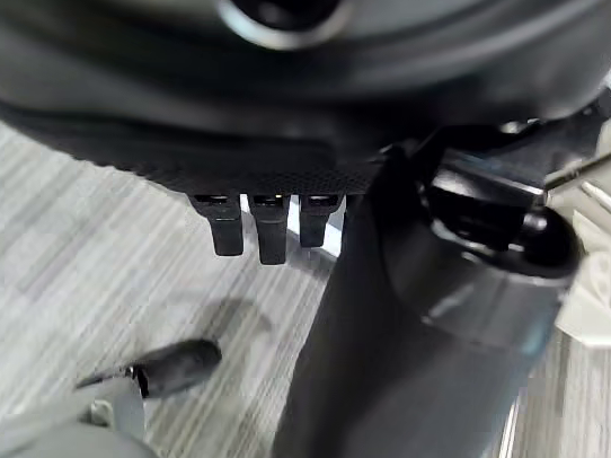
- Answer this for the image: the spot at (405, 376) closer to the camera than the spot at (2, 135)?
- yes
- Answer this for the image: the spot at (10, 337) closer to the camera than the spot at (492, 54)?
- no
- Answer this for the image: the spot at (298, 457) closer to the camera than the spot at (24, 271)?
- yes
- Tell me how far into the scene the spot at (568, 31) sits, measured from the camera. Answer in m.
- about 0.05m
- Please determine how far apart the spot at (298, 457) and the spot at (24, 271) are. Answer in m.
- about 0.66m
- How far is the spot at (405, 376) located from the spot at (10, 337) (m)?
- about 0.69m
